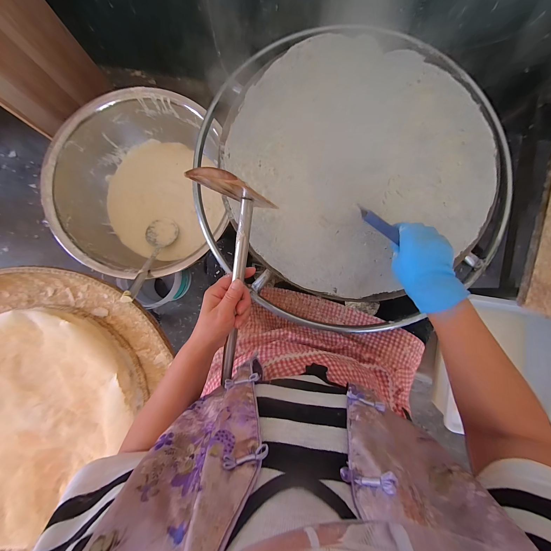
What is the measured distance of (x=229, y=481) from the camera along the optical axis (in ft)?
0.630

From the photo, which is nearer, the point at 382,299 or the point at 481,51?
the point at 382,299

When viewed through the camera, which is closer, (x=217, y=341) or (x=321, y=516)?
(x=321, y=516)

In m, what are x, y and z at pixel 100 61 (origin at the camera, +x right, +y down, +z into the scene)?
(-0.815, -0.996, 1.082)

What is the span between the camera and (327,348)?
0.532 metres

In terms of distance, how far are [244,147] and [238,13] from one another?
2.177ft

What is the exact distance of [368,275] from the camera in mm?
476

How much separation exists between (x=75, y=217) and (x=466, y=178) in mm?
1054

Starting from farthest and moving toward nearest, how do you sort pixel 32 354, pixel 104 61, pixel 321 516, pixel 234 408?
pixel 104 61 → pixel 32 354 → pixel 234 408 → pixel 321 516

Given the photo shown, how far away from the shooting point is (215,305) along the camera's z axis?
1.075ft

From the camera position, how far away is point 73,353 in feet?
1.934

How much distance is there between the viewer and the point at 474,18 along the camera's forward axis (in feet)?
2.370

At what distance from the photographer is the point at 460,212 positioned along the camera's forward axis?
0.486 meters

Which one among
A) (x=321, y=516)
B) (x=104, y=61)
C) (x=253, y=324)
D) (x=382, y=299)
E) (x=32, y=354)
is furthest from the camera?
(x=104, y=61)

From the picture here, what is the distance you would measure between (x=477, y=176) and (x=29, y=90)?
4.036ft

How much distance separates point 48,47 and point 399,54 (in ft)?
3.334

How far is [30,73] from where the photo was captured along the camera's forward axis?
690 mm

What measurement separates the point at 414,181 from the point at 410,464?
497 mm

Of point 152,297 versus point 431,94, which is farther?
point 152,297

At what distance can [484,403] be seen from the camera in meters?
0.287

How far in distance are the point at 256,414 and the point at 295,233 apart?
338 mm

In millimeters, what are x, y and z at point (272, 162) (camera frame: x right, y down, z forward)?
(-6, -239, 493)

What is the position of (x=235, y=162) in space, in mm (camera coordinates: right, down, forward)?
(-85, -242, 496)
